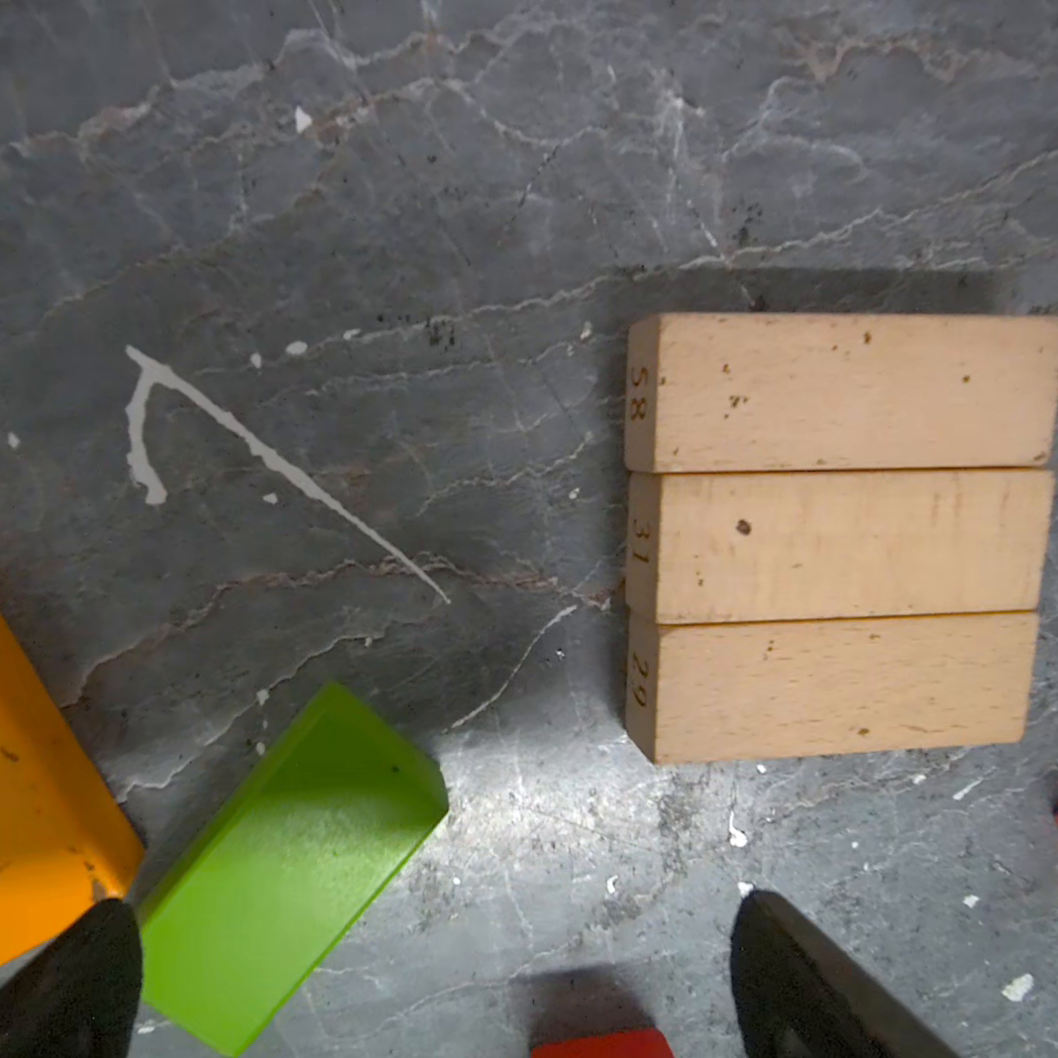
Q1. Using the tan block at [747, 389] as the anchor, say whether the green block at [337, 806] is right or left of it in the image.
Options: left | right
A1. left

Q2. Is the width of the green block at [337, 806] under 5 cm?
Options: Yes | No
A2. Yes

Q3. For the green block at [337, 806] to reach the tan block at [747, 389], which vertical direction in the image does it need to move?
Options: down | up
A3. up

